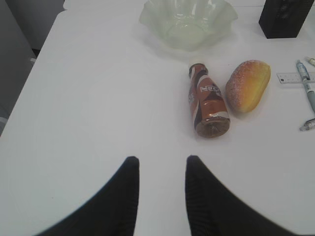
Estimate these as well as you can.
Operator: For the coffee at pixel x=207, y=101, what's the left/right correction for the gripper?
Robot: right by 7 cm
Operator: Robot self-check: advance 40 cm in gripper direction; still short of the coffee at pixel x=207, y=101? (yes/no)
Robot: no
